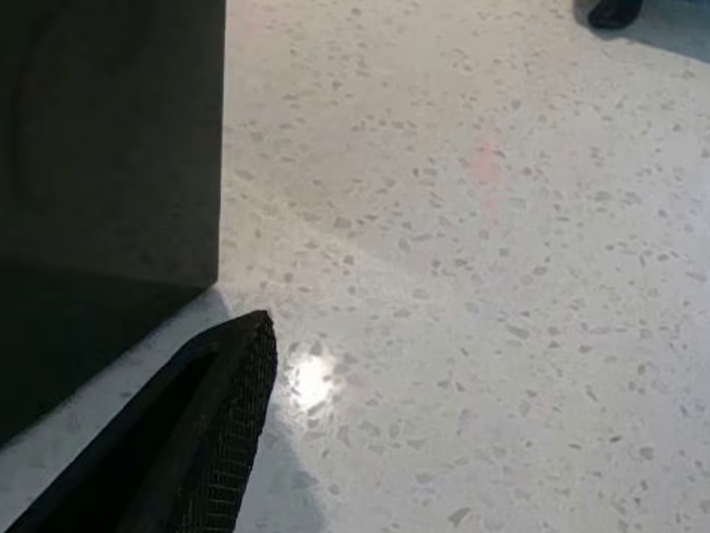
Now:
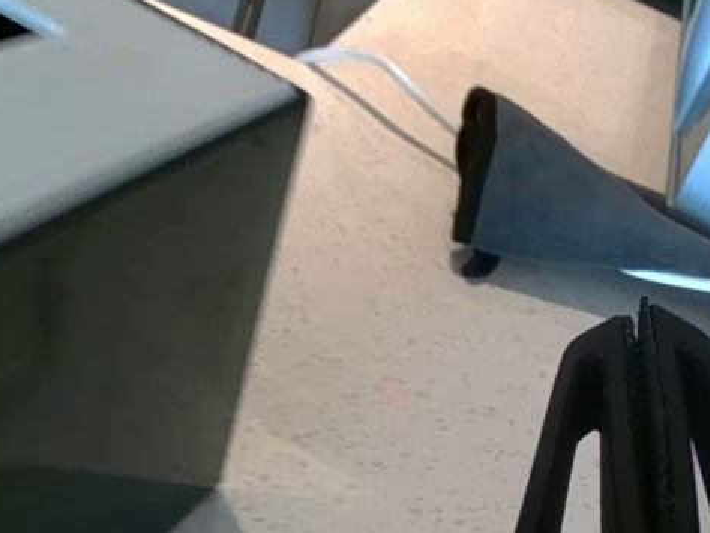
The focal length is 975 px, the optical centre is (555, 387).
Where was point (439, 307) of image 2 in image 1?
[556, 63]
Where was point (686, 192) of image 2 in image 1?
out of view
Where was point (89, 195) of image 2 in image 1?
out of view
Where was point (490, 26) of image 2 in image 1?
out of view
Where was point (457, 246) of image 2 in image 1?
out of view
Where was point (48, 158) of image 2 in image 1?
out of view
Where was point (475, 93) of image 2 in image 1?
out of view
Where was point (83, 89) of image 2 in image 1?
out of view
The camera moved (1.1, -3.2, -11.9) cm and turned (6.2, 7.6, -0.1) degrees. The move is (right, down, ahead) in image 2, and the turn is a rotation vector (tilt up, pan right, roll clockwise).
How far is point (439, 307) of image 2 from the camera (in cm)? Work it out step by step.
Same point in image 1: (556, 63)
Lens distortion: small
Without the rotation = (556, 63) rotated by (-6.2, -7.6, 0.1) degrees = (428, 174)
Shift in y = 174 - 307 = -133 px
Pixels from centre = 174 - 387 = -213 px
Depth = (focal length * move down - pixels from centre * move ahead) / shift = (975 * (-3.2) - (-213) * (-11.9)) / (-133) = (-3120 - 2534.7) / (-133) = -5654.7 / (-133) = 42.5 cm
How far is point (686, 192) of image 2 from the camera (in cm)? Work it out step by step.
Same point in image 1: out of view, so can't triangulate
Depth by eye ≈ 49.5 cm
